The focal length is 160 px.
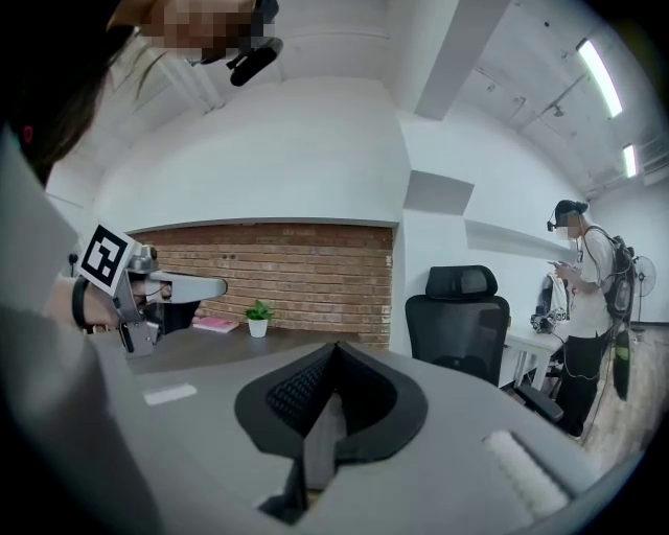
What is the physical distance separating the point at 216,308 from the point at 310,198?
975 mm

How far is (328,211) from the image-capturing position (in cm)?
84.5

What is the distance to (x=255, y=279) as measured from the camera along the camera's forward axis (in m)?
0.95

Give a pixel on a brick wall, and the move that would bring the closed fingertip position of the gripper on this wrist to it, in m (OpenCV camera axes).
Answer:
(304, 277), offset (-0.186, 0.024, 0.839)

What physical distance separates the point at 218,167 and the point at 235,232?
521 millimetres

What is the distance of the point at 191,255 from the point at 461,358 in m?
1.81

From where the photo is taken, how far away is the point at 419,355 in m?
0.61

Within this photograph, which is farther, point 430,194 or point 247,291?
point 247,291

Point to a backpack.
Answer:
[621, 282]

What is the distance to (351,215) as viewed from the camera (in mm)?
842

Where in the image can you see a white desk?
(524, 338)

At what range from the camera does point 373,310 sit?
0.92 m

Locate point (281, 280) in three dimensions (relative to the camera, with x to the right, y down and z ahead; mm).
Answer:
(-339, 98, 944)

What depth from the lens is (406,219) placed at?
0.79 metres

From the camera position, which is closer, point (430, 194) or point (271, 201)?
point (430, 194)

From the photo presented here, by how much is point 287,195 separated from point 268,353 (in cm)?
82.2

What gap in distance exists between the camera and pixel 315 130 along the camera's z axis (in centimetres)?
90.4

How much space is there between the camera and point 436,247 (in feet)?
2.50

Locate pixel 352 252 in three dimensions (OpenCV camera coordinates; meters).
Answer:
(0.102, -0.077, 0.960)

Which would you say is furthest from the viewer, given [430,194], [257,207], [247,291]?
[247,291]
